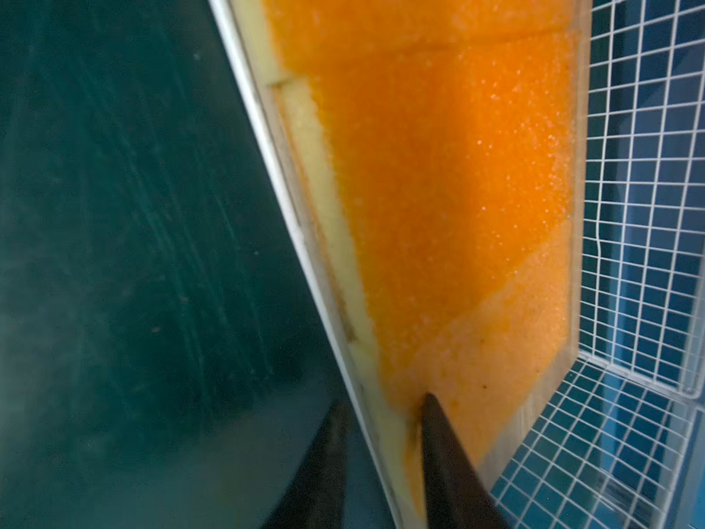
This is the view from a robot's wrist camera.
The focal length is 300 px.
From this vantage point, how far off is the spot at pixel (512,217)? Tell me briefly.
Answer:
Close to 10.8cm.
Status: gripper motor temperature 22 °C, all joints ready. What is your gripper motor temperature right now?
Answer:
22 °C
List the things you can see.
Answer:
Orange spongy-looking material, white wire grid, dark green surface, dark gripper tips
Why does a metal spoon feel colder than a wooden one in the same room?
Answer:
Metal conducts heat away from your hand faster than wood does.
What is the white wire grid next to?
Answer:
The orange, spongy-looking material
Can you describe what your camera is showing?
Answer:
It is a close-up of orange, spongy-looking material with a pale yellow edge, between a scuffed dark green surface and a white wire grid, with dark gripper tips at the bottom.
